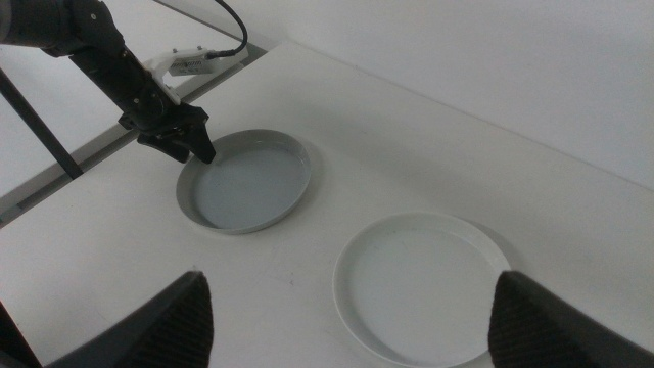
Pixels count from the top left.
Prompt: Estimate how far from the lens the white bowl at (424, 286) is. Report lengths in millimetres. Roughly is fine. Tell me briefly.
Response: Close to 492 millimetres.

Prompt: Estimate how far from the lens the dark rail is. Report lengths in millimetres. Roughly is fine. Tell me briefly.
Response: Close to 593 millimetres.

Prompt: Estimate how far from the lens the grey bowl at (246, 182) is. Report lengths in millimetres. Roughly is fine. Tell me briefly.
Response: Close to 624 millimetres.

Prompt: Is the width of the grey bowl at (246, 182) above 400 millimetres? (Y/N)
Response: N

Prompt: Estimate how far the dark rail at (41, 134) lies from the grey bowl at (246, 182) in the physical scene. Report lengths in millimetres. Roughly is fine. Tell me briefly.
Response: roughly 266 millimetres

